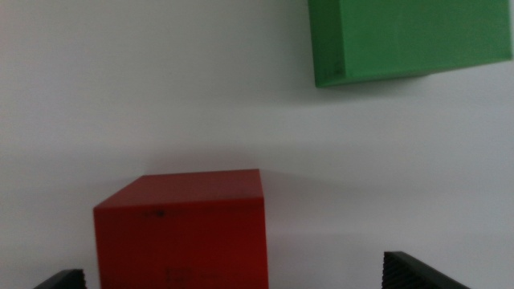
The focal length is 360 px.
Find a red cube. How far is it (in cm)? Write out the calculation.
Position in the image: (183, 228)
Edges: (95, 238), (265, 228)
Span in pixels = sqrt((265 - 95)^2 + (238 - 228)^2) = 170 px
Actual span ≈ 5.2 cm
Depth = focal length * actual span / span in pixels = 360 * 5.2 / 170 = 11.0 cm
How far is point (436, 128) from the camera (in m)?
0.16
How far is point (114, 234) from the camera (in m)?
0.11
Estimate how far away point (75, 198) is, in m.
0.17
